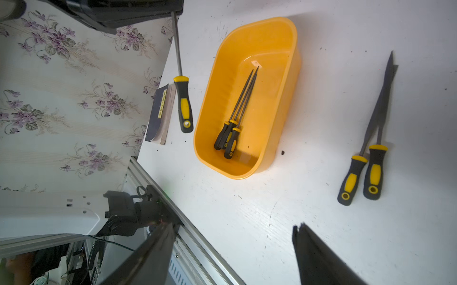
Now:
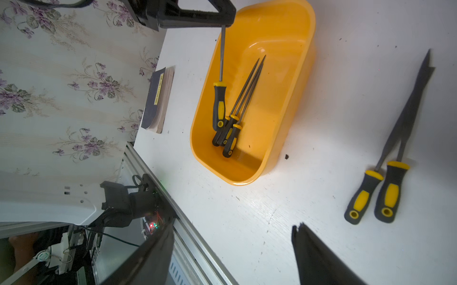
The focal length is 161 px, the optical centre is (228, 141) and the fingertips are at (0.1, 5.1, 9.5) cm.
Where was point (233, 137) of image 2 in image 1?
[233, 140]
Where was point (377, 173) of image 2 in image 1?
[362, 157]
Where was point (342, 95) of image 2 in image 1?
[326, 94]
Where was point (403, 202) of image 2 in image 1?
[386, 179]
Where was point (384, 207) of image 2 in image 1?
[371, 186]
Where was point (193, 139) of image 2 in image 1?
[196, 142]
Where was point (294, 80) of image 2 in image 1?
[283, 82]
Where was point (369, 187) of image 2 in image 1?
[356, 169]
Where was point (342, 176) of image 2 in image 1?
[333, 164]
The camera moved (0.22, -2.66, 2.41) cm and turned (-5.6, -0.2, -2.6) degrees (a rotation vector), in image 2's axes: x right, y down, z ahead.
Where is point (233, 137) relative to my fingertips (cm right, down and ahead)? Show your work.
Match in image 1: (233, 140)
Lens distortion: small
Corrected for the turn = (233, 140) rotated by (5.6, 0.2, 2.6) degrees = (234, 124)
Shift in y = 124 − 137 = -13 px
Pixels from centre = 124 − 141 = -17 px
Depth = (focal length × move down − pixels from centre × move ahead) / shift = (161 × (-2.66) − (-17) × 2.41) / (-13) = (-428.26 − (-40.97)) / (-13) = -387.29 / (-13) = 29.8 cm
Right of the camera = (x − centre x) × depth / focal length = (233 − 228) × 29.8 / 161 = 0.9 cm
Down from the camera = (y − centre y) × depth / focal length = (137 − 141) × 29.8 / 161 = -0.7 cm
From the fingertips = (right, down, depth) − fingertips = (0.9, -0.7, 29.8) − (0.1, 5.1, 9.5) = (0.8, -5.8, 20.3) cm
Between the fingers? no
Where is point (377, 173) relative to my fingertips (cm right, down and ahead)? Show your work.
Match in image 1: (362, 157)
Lens distortion: small
Corrected for the turn = (362, 157) rotated by (5.6, 0.2, 2.6) degrees = (362, 147)
Shift in y = 147 − 173 = -26 px
Pixels from centre = 147 − 141 = 6 px
Depth = (focal length × move down − pixels from centre × move ahead) / shift = (161 × (-2.66) − 6 × 2.41) / (-26) = (-428.26 − 14.46) / (-26) = -442.72 / (-26) = 17.0 cm
Right of the camera ≈ 15.8 cm
Down from the camera ≈ 3.2 cm
From the fingertips = (right, down, depth) − fingertips = (15.8, 3.2, 17.0) − (0.1, 5.1, 9.5) = (15.7, -1.9, 7.5) cm
Between the fingers? no
